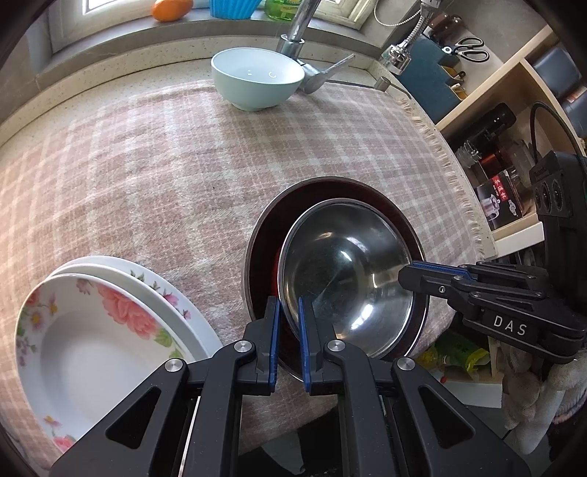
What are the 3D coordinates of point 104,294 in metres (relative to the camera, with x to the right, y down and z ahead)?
(-0.111, 0.031, 0.099)

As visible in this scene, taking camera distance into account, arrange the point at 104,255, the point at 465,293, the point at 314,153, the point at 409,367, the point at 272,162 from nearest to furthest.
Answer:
the point at 409,367
the point at 465,293
the point at 104,255
the point at 272,162
the point at 314,153

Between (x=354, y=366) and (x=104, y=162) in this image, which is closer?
(x=354, y=366)

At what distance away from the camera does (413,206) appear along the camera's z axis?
0.289 meters

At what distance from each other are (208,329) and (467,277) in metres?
0.189

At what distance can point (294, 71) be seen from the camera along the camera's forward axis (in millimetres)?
221

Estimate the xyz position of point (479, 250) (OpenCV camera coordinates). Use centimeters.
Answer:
(42.0, 1.7, 36.7)

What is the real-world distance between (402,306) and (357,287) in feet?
0.130

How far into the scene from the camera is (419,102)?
41.2cm

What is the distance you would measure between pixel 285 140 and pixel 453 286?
22.3 centimetres

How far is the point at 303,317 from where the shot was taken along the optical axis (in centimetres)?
9.9

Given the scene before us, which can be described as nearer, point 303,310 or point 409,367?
point 409,367

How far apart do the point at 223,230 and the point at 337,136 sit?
201 mm

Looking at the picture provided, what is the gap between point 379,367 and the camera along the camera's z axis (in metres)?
0.069

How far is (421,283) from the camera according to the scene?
0.135 m

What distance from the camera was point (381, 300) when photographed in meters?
0.161

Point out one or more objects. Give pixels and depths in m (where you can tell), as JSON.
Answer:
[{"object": "steel bowl", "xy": [347, 273], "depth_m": 0.165}, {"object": "dark bowl", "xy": [264, 235], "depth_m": 0.127}, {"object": "blue bowl", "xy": [257, 79]}]

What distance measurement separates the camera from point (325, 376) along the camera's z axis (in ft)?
0.219
